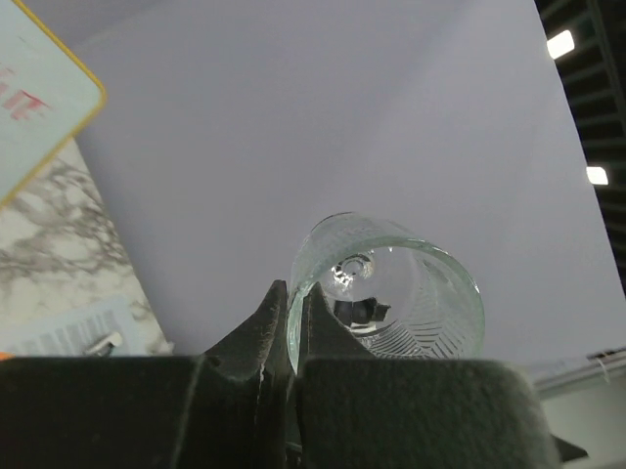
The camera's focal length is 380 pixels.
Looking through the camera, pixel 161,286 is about 87.9 cm away.
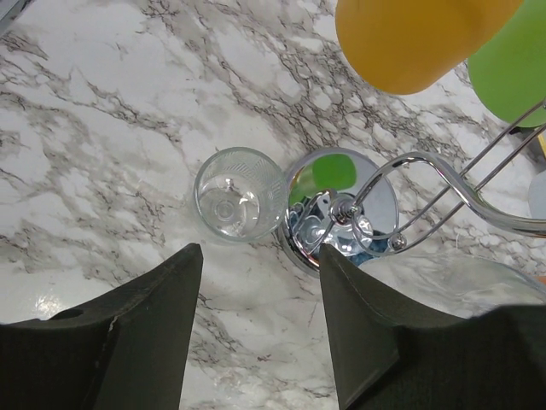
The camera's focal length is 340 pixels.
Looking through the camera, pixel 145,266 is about 31.4 cm away.
